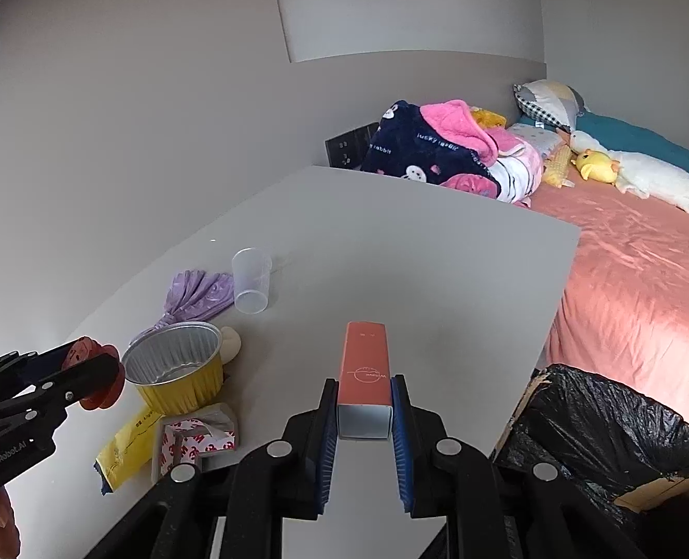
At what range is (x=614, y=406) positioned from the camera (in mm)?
231

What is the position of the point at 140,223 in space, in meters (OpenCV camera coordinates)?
(-0.306, -0.090, 0.402)

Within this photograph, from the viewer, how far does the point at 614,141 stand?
105.9 cm

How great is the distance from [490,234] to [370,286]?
15.6cm

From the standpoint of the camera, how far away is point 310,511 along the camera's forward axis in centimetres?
6.1

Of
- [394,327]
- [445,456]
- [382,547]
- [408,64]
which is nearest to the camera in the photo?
[445,456]

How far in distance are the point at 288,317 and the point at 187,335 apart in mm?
94

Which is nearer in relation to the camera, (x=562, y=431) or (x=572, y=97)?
(x=562, y=431)

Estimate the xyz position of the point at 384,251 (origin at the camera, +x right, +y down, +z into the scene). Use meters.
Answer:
(0.043, -0.030, 0.340)

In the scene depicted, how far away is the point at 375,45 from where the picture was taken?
59.7 cm

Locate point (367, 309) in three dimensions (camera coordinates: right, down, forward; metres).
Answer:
(0.020, 0.026, 0.278)

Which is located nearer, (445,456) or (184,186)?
(445,456)

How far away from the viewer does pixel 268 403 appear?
0.22 meters

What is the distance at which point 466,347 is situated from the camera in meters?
0.23

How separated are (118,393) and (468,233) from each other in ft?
1.17

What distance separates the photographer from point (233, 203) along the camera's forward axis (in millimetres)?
516

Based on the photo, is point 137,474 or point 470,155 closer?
point 137,474

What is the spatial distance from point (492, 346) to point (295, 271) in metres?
0.21

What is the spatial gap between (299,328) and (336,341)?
3.8 cm

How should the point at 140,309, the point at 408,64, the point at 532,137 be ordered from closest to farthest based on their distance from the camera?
1. the point at 140,309
2. the point at 408,64
3. the point at 532,137

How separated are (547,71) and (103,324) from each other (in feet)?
10.16

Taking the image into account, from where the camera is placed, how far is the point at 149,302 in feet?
1.17

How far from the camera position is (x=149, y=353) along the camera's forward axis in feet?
0.70
